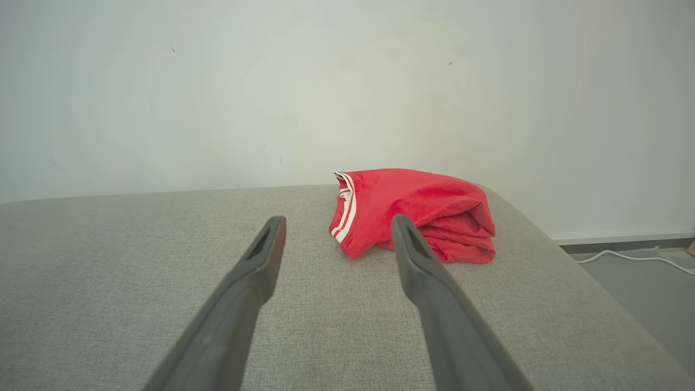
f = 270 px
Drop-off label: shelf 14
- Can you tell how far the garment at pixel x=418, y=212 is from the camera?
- 302 millimetres
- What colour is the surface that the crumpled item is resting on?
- Grey
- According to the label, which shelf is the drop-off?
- The drop-off is shelf 14.
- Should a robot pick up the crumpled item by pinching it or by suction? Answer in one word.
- Pinching
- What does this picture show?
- A crumpled piece of red fabric with white stripes lies on a grey textured surface against a pale wall, with two gripper fingers in the foreground.
